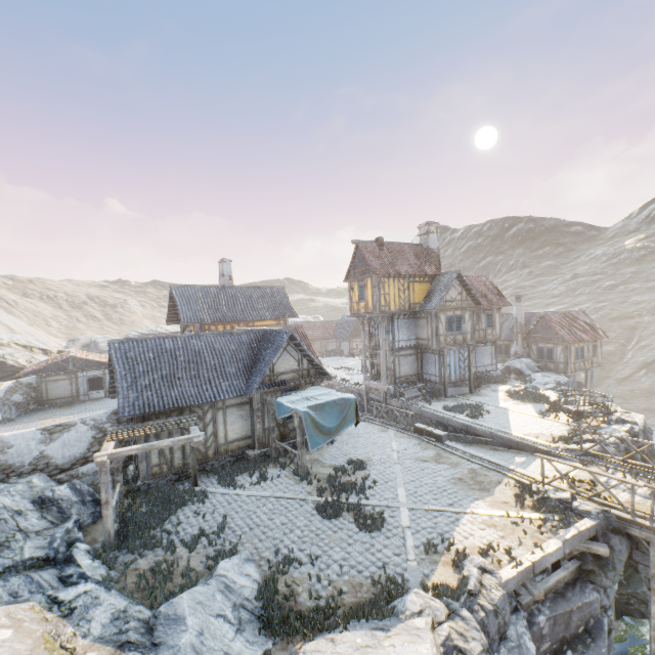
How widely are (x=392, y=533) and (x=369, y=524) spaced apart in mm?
753

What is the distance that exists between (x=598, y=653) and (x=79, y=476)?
19.4 meters

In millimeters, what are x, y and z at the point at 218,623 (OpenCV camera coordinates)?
(-2352, 6393, 7066)

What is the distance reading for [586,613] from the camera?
9.77 metres

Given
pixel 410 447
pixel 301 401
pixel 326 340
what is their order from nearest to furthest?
pixel 301 401
pixel 410 447
pixel 326 340

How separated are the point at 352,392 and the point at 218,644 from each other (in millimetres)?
25694

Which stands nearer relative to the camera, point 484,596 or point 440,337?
point 484,596

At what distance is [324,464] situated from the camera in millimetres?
15531

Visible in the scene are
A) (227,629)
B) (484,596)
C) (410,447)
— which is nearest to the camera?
(227,629)

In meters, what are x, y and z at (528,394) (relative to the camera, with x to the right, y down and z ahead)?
(14.87, 4.96, 24.22)

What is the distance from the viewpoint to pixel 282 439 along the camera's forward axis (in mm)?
17359

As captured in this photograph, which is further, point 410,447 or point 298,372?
point 298,372

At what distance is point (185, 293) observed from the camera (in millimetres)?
25891

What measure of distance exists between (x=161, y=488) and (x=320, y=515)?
7.01 meters

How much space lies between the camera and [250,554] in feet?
32.3

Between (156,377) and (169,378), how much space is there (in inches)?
21.8

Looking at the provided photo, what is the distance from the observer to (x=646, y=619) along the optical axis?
13664mm

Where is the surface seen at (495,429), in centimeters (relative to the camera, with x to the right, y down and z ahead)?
(949, 574, 1845)

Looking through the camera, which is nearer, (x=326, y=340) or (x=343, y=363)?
(x=343, y=363)

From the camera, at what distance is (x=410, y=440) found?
17781 millimetres

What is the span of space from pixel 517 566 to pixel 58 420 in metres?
31.0

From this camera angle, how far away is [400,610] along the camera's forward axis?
24.3 feet

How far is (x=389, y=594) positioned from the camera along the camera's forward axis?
26.4ft
